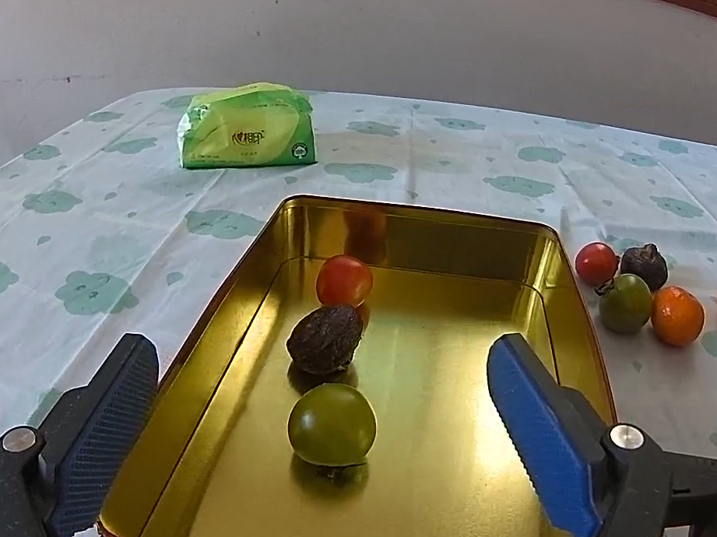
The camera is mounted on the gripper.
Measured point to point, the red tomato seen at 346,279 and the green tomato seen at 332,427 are 105 millimeters apart.
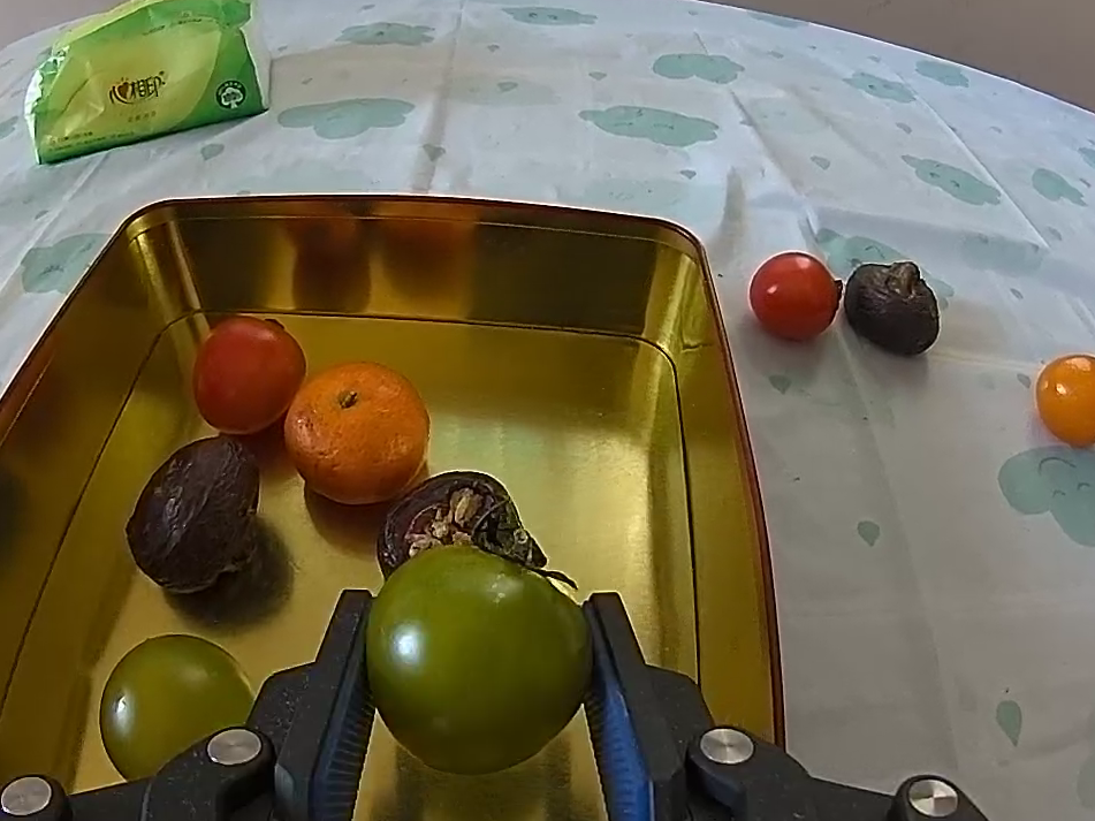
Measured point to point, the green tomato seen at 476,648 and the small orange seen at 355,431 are 86 millimeters apart.
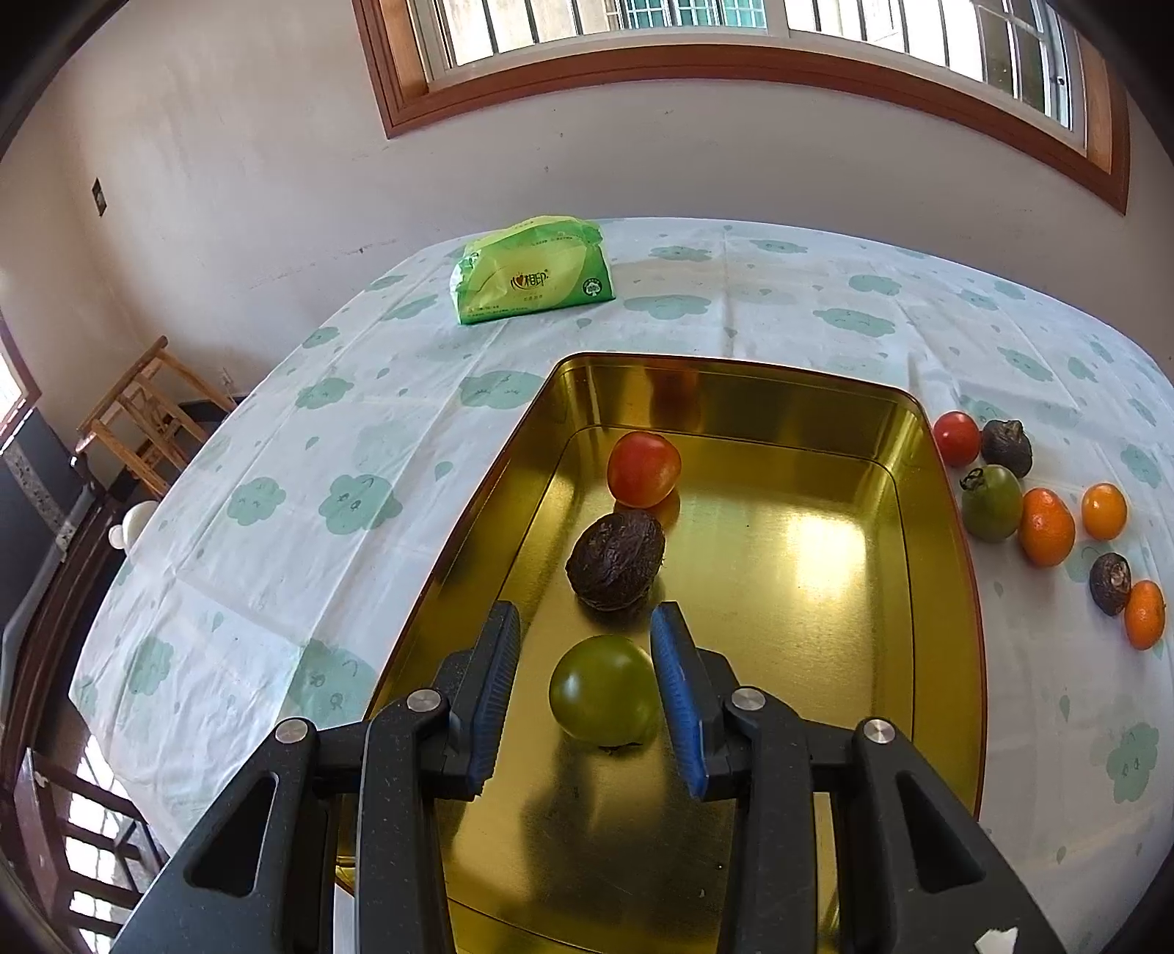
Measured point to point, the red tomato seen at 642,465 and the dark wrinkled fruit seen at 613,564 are 52 millimeters apart.
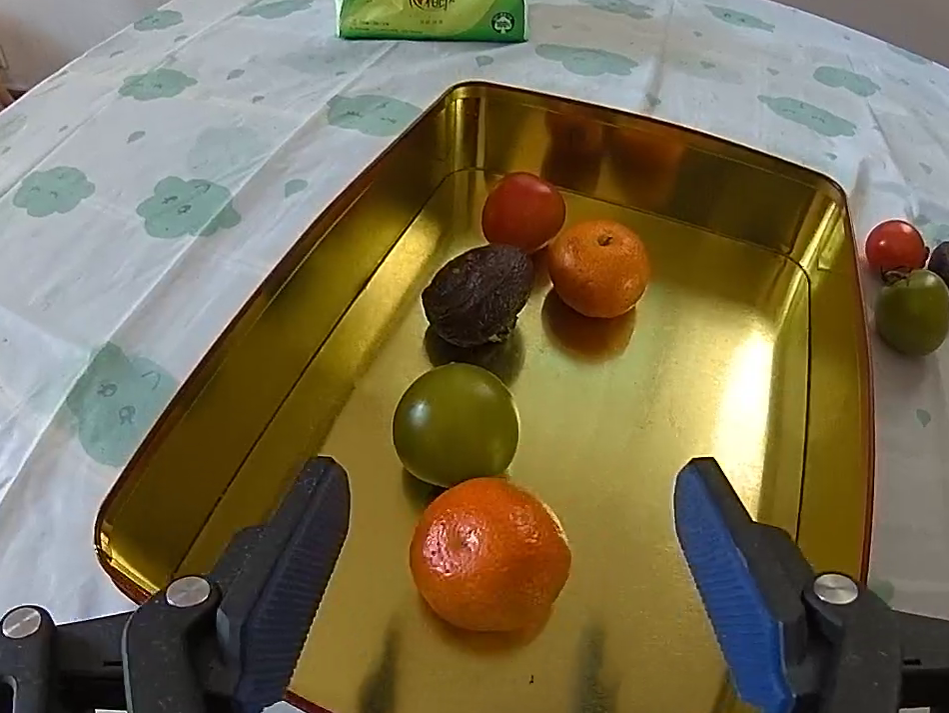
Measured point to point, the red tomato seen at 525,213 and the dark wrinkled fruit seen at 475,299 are 53 millimeters apart.
